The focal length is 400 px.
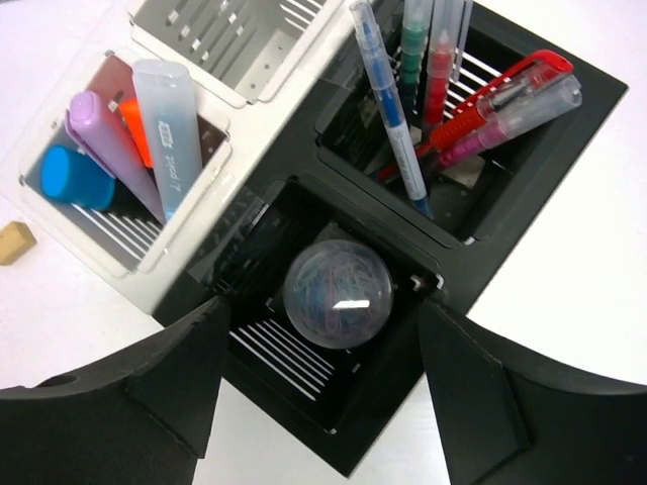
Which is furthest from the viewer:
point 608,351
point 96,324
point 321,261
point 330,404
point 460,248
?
point 96,324

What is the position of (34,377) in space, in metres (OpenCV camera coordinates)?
(-0.237, 0.107, 0.317)

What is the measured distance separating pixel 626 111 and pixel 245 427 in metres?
0.350

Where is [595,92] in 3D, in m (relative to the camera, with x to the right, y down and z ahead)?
(0.103, -0.059, 0.152)

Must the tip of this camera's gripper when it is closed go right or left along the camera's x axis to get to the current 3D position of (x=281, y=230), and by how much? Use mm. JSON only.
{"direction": "left", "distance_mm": 22}

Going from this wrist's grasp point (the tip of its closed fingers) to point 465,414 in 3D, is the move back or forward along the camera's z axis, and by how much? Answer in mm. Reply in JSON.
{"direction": "back", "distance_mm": 50}

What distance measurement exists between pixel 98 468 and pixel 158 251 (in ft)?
0.391

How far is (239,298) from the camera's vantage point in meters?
0.204

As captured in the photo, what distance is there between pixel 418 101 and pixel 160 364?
17.2cm

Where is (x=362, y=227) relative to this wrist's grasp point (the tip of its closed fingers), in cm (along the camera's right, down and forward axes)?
(1.6, -3.1, 2.0)

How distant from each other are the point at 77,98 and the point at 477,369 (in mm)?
196

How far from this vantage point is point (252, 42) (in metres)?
0.271

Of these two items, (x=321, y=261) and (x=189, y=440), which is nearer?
(x=189, y=440)

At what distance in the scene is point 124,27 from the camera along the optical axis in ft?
0.603

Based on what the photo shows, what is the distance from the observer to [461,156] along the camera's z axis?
0.186 metres

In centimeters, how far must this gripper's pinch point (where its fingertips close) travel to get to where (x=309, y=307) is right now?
6.1

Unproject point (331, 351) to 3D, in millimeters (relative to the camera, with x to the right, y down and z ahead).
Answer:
(2, 68, 256)

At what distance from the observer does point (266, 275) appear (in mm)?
227

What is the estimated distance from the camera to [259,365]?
0.561 feet

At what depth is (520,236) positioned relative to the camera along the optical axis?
151 mm

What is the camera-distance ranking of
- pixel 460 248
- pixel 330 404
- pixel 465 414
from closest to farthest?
pixel 465 414, pixel 460 248, pixel 330 404

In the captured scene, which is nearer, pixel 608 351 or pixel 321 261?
pixel 321 261

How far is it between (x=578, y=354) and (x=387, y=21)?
239mm

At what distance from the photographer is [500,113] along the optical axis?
0.161 m

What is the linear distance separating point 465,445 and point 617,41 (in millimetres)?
311

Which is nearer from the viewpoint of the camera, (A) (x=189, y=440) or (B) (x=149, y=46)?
(A) (x=189, y=440)

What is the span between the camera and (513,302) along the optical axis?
0.889ft
